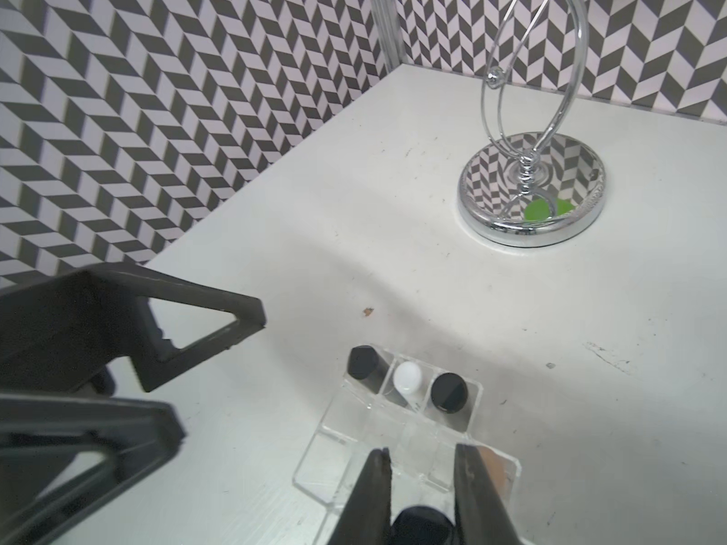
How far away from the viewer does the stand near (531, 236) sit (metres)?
Its depth is about 0.266 m.

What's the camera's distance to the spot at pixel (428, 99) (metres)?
0.485 m, roughly.

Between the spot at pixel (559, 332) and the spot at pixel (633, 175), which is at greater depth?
The spot at pixel (633, 175) is the more distant one.

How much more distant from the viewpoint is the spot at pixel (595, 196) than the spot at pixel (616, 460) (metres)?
Around 0.093 m deeper.

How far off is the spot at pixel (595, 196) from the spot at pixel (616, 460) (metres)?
Looks like 0.208 m.

